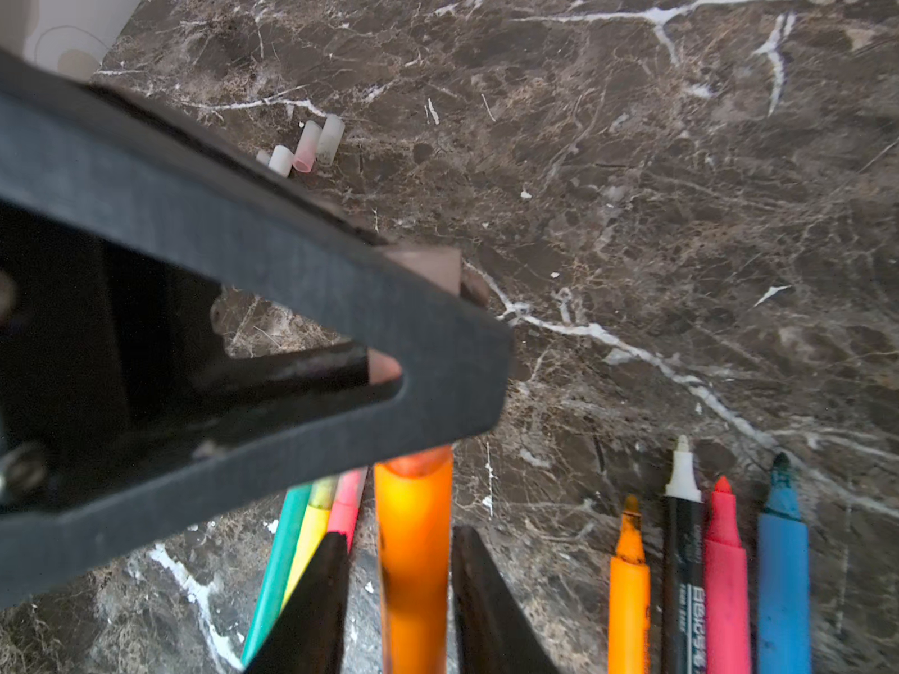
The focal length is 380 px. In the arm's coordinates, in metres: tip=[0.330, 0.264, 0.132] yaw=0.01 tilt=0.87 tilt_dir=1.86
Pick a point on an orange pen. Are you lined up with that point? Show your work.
Orange pen: at (412, 596)
Where the gripper would land, going straight down: (400, 550)
Gap right in the picture ≈ 0.007 m
Gap up in the picture ≈ -0.006 m
Picture right, in the arm's axes = (cos(yaw), sin(yaw)) = (cos(0.01), sin(0.01)) = (1.000, 0.010)
Picture up, in the arm's axes = (-sin(yaw), cos(yaw)) = (-0.010, 1.000)
Move = gap right · picture right + gap up · picture up = 0.007 · (1.000, 0.010) + (-0.006) · (-0.010, 1.000) = (0.007, -0.006) m
New position = tip + move = (0.330, 0.264) + (0.007, -0.006) = (0.337, 0.258) m
Length of the move = √(0.007² + (-0.006)²) = 0.009 m
Lined up (within 0.02 m)? 0.009 < 0.02, so yes
